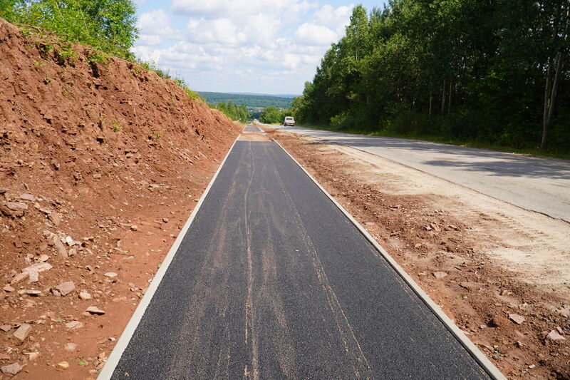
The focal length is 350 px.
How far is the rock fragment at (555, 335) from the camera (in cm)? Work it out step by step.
Opposite edges: (546, 337), (564, 337)
Actual size ≈ 20.3 cm
Apparent size = 564 - 546 = 18 px
Distance from the camera = focal length × actual size / apparent size = 350 × 20.3 / 18 = 394.7 cm
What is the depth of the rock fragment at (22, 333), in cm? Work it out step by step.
Opposite edges: (29, 324), (16, 339)
Actual size ≈ 20.9 cm
Apparent size = √((29 - 16)² + (339 - 324)²) = 20 px
Distance from the camera = focal length × actual size / apparent size = 350 × 20.9 / 20 = 365.7 cm
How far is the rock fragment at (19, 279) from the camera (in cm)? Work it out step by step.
Opposite edges: (10, 283), (28, 273)
Actual size ≈ 27.4 cm
Apparent size = √((28 - 10)² + (283 - 273)²) = 21 px
Distance from the camera = focal length × actual size / apparent size = 350 × 27.4 / 21 = 456.7 cm
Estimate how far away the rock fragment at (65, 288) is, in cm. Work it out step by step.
Opposite edges: (58, 292), (74, 282)
Actual size ≈ 23.8 cm
Apparent size = √((74 - 58)² + (292 - 282)²) = 19 px
Distance from the camera = focal length × actual size / apparent size = 350 × 23.8 / 19 = 438.4 cm
